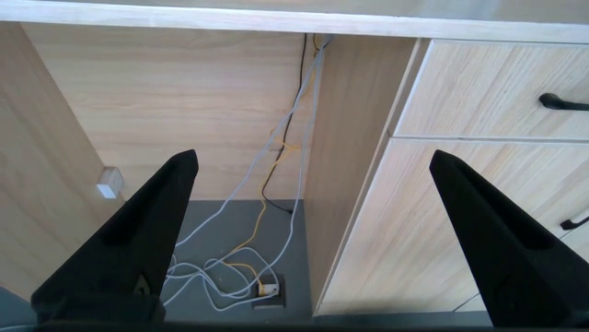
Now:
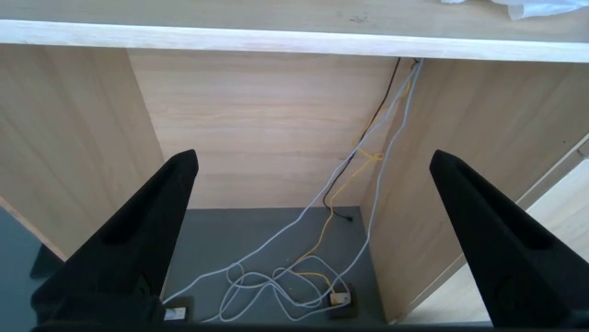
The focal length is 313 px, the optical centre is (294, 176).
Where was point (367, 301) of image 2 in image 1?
[296, 292]
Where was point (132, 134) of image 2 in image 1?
[40, 122]
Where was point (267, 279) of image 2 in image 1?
[197, 270]
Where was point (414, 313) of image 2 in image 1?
[324, 302]
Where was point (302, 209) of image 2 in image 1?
[244, 201]
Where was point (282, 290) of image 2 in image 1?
[210, 281]
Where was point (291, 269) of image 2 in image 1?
[223, 260]
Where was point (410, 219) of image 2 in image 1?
[322, 209]
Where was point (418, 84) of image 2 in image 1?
[323, 72]
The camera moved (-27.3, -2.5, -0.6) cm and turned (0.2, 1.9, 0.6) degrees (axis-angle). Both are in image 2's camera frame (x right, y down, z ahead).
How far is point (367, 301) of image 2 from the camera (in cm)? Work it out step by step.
In image 1: (296, 292)
Lens distortion: small
With the camera's turn undone = (296, 292) rotated by (-0.2, -1.9, -0.6) degrees = (287, 293)
Shift in x = 287 - 367 = -80 px
Pixels from centre = 287 - 294 = -7 px
Depth = (focal length * move right - pixels from centre * move ahead) / shift = (313 * (-27.3) - (-7) * (-0.6)) / (-80) = (-8544.9 - 4.2) / (-80) = -8549.1 / (-80) = 106.9 cm
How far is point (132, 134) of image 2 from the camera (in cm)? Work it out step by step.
In image 1: (40, 122)
Lens distortion: small
With the camera's turn undone = (40, 122) rotated by (-0.2, -1.9, -0.6) degrees = (22, 124)
Shift in x = 22 - 132 = -110 px
Pixels from centre = 22 - 294 = -272 px
Depth = (focal length * move right - pixels from centre * move ahead) / shift = (313 * (-27.3) - (-272) * (-0.6)) / (-110) = (-8544.9 - 163.2) / (-110) = -8708.1 / (-110) = 79.2 cm
